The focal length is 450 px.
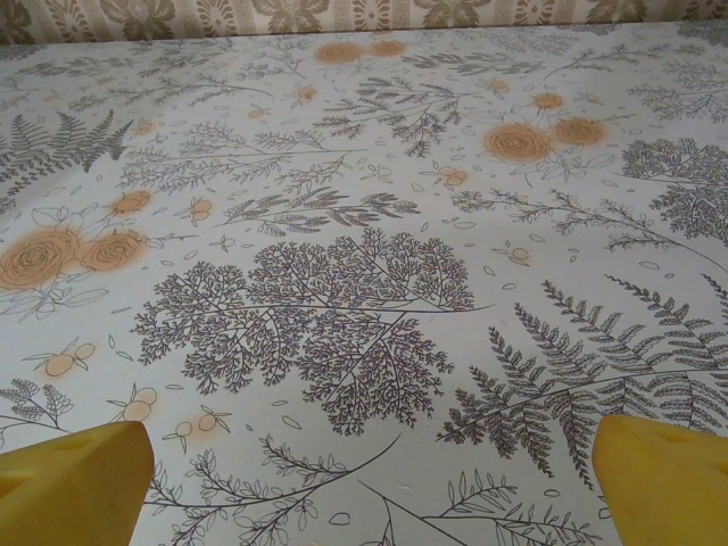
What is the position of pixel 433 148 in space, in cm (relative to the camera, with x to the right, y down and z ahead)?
(4.1, -7.7, 27.6)

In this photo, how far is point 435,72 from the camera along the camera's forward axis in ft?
1.109

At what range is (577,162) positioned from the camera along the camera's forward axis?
10.22 inches

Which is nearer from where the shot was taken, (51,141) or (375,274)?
(375,274)

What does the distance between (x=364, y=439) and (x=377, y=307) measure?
0.196ft

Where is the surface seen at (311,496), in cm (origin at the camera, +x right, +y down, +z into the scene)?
(-1.9, 7.8, 15.3)

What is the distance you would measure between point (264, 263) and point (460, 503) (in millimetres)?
139

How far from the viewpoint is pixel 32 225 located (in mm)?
253

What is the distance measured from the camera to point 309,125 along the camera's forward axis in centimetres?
30.1

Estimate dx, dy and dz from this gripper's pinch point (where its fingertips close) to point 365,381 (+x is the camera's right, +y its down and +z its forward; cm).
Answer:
(-0.2, 0.8, 8.6)

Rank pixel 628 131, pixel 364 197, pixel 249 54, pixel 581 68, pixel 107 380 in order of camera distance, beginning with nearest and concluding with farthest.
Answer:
pixel 107 380 < pixel 364 197 < pixel 628 131 < pixel 581 68 < pixel 249 54

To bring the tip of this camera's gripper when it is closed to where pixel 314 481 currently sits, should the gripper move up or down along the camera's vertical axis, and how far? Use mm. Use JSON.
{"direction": "down", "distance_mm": 38}

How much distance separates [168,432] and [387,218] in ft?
0.470

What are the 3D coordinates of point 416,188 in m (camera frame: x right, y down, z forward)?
(0.028, -0.048, 0.253)

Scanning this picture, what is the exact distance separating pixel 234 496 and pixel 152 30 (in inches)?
17.03

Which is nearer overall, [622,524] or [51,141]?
[622,524]

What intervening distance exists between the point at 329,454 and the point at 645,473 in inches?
4.32

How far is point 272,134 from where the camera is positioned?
29.7 centimetres

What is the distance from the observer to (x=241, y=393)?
0.588 feet

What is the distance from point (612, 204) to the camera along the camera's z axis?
0.236 m

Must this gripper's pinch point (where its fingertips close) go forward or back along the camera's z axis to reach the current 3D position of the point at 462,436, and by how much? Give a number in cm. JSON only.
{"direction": "forward", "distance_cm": 7.0}

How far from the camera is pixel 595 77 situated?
320 mm

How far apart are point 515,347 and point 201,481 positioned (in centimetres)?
13.2

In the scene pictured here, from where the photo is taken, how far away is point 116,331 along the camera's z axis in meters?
0.202

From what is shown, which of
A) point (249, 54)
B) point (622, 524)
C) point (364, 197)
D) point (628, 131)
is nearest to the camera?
point (622, 524)

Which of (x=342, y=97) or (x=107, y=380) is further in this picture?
(x=342, y=97)

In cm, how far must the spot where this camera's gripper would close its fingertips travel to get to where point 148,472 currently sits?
4.8
